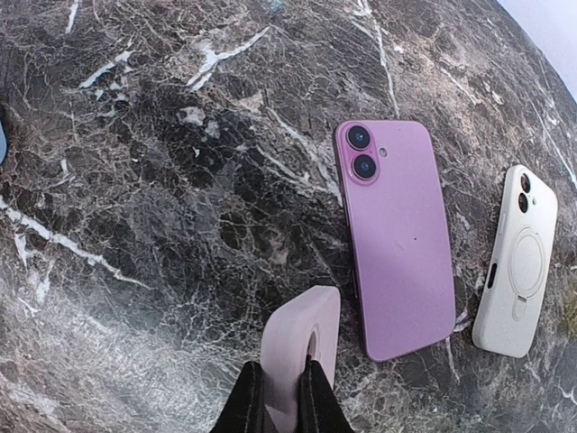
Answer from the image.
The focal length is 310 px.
The surface at [500, 204] further away than the surface at [288, 311]?
yes
What's the camera depth reading for the surface at [125, 312]?
The surface at [125, 312] sits about 147mm away.
Depth reading at the surface at [157, 266]?
Estimated at 154mm.
From where this photo was taken, how far away is the surface at [321, 108]?
I'd say 181mm.
From where this photo was taken, how far away is the surface at [335, 33]?
About 191mm.
Guess how far the surface at [299, 48] is from the lens.
I'd say 184mm.
